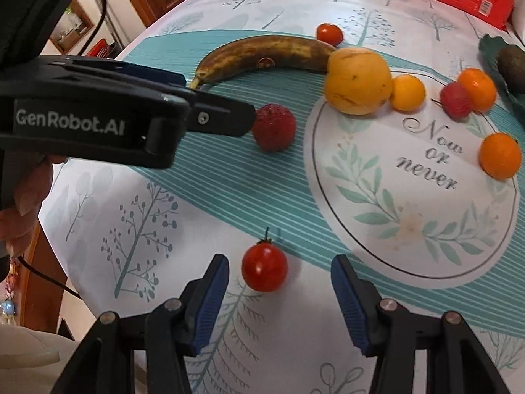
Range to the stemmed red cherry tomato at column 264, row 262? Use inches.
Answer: 4.9 in
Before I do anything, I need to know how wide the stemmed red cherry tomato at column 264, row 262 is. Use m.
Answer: 0.027 m
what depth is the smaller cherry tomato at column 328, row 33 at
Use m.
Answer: 0.196 m
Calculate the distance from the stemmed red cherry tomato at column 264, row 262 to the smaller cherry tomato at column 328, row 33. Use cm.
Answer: 22.8 cm
